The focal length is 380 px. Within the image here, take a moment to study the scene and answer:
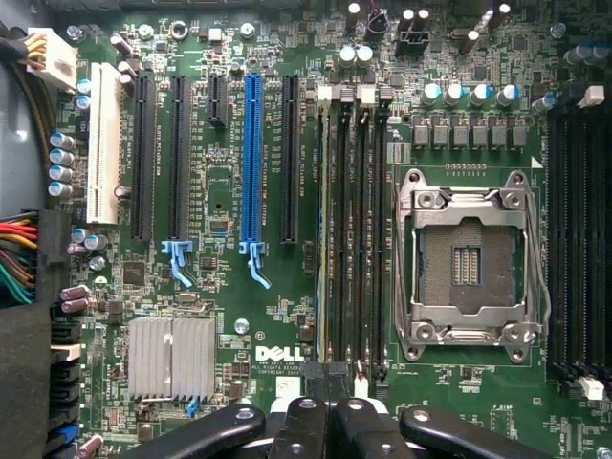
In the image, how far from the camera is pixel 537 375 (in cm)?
20.4

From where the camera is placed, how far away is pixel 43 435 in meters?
0.186

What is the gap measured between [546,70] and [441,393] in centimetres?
18.9

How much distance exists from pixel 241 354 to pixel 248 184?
9.5 centimetres

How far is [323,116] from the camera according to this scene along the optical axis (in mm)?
189

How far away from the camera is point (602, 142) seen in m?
0.204

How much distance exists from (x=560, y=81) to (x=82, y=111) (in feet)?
0.887

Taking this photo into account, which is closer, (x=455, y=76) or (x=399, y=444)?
(x=399, y=444)

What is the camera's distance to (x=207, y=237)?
0.699 feet

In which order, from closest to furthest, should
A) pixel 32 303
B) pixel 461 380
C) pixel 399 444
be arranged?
pixel 399 444
pixel 32 303
pixel 461 380

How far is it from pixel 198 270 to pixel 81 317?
0.241 ft

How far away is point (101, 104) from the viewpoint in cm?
20.2

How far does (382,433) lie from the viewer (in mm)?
83

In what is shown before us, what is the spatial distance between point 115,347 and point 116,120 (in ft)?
0.423

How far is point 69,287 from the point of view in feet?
0.701

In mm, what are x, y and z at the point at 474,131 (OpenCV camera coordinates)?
(92, -56, 203)

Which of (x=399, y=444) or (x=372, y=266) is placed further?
(x=372, y=266)

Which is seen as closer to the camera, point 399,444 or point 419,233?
point 399,444

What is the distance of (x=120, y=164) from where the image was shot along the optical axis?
21.5 centimetres

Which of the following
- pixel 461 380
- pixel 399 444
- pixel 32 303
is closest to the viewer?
pixel 399 444

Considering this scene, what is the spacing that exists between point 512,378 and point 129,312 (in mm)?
217

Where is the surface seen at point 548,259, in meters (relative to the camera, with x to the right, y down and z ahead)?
(0.134, 0.014, 0.205)

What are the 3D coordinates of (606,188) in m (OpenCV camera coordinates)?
(0.166, -0.025, 0.204)
